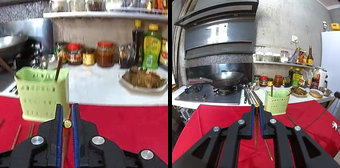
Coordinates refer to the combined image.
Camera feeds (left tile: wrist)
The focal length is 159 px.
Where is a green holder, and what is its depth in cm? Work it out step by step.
Position in the image: (42, 97)
Edges: (18, 94), (68, 93)
Size in pixels = sqrt((68 - 18)^2 + (94 - 93)^2) = 50 px
True size: about 14.1 cm
Depth = focal length * true size / size in pixels = 159 * 14.1 / 50 = 44.8 cm
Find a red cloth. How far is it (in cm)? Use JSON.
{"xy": [129, 130], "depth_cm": 38.1}
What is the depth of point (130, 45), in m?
0.79
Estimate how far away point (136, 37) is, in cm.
77.4
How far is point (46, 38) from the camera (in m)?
0.93
